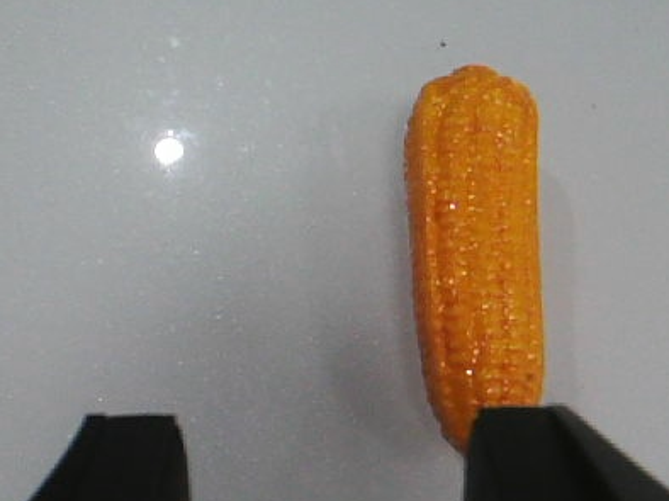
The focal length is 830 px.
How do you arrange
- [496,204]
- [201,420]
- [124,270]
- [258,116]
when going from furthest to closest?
1. [258,116]
2. [124,270]
3. [201,420]
4. [496,204]

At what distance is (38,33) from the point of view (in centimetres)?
36.2

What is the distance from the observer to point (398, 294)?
304 millimetres

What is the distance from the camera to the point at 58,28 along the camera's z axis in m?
0.36

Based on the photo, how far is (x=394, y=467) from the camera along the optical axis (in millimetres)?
281

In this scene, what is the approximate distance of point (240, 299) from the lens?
1.010ft

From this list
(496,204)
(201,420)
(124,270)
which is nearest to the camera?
(496,204)

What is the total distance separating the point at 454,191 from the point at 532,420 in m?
0.17

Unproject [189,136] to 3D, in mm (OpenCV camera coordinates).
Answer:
(-59, -46, 336)

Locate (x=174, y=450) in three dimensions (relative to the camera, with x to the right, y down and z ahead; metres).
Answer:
(-0.020, 0.025, 0.102)

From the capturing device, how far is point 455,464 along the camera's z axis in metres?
0.28

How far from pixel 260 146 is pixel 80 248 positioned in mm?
81

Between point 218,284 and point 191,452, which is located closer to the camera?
point 191,452

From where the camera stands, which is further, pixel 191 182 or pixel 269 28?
pixel 269 28

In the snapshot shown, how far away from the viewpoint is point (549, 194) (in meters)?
0.31

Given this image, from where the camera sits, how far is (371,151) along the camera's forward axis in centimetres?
32.7

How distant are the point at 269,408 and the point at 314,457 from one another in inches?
0.92

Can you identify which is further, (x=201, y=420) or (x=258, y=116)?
(x=258, y=116)

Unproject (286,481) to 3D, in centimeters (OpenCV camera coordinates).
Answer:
(-1.6, 7.8, 28.2)

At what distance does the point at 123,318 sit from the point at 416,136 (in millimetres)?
127

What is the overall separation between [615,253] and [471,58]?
0.318 ft

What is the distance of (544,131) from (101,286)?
0.18 meters

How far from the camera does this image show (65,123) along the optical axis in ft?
1.13
